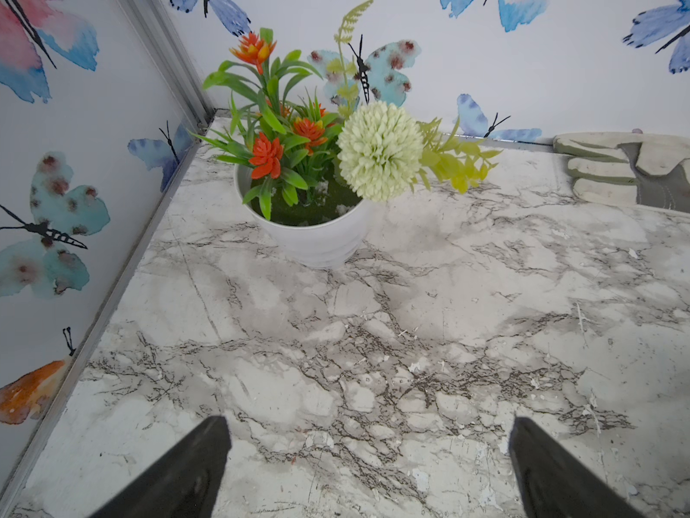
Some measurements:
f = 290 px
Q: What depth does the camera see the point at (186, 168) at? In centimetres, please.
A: Around 43.5 centimetres.
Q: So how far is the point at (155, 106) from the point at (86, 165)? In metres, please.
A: Around 0.131 metres.
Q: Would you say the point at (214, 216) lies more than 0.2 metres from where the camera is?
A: Yes.
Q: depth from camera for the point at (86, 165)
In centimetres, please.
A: Around 36.8 centimetres.
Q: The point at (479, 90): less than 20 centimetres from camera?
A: No.
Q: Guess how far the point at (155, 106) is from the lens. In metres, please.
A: Around 0.444 metres.
